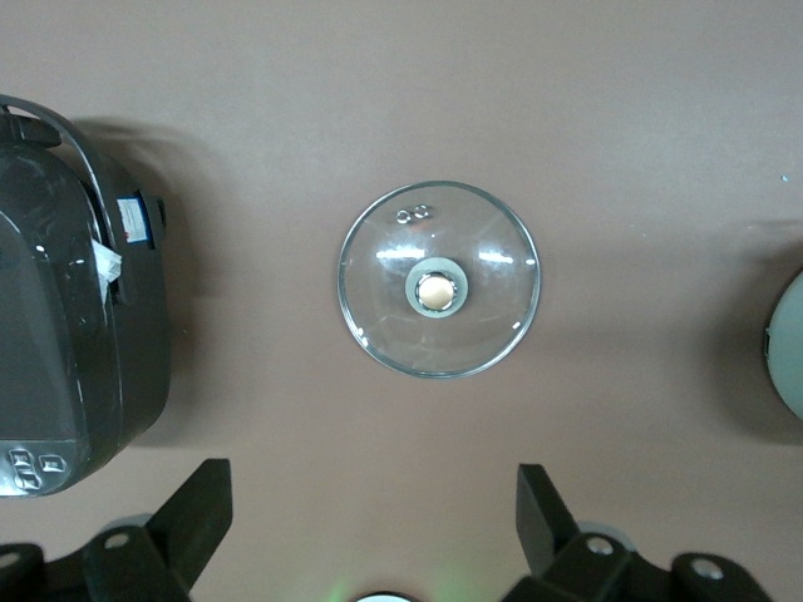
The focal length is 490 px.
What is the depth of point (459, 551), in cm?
66.5
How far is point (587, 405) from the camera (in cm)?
61.0
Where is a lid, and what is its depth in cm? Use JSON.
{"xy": [439, 275], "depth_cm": 52.6}
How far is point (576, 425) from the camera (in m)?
0.616
